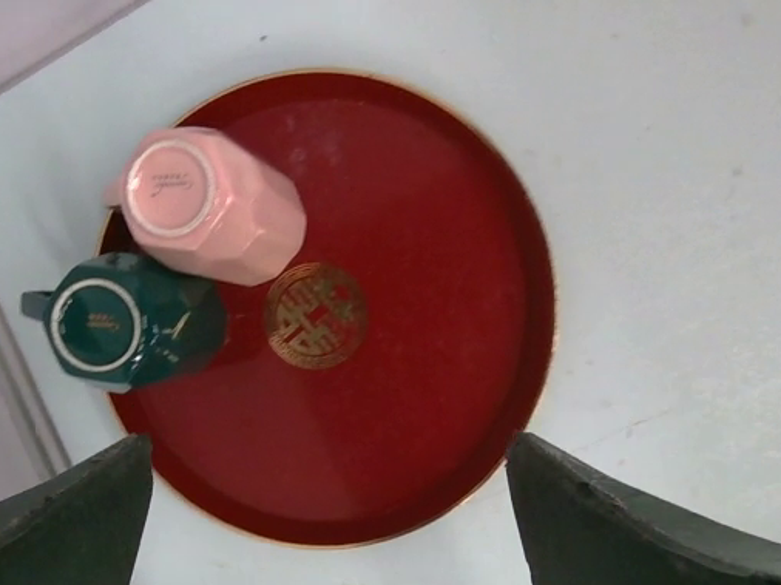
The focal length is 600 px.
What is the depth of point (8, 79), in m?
0.438
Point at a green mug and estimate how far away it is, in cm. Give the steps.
Position in the image: (131, 323)
Endpoints: (104, 254), (147, 383)
Size in pixels = sqrt((147 - 104)^2 + (383 - 254)^2) = 136 px
Physical size ≈ 7.2 cm
Distance = focal length * physical size / size in pixels = 600 * 7.2 / 136 = 31.8 cm
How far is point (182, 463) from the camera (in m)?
0.428
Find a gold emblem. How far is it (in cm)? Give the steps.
Position in the image: (317, 304)
Endpoints: (316, 263), (316, 368)
Size in pixels = 368 - 263 = 105 px
Physical size ≈ 7.0 cm
Distance = focal length * physical size / size in pixels = 600 * 7.0 / 105 = 40.0 cm
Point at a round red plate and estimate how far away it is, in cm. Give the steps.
Position in the image: (374, 382)
Endpoints: (289, 542), (403, 90)
Size in pixels = sqrt((403 - 289)^2 + (542 - 90)^2) = 466 px
Physical size ≈ 29.8 cm
Distance = focal length * physical size / size in pixels = 600 * 29.8 / 466 = 38.4 cm
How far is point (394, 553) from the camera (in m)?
0.414
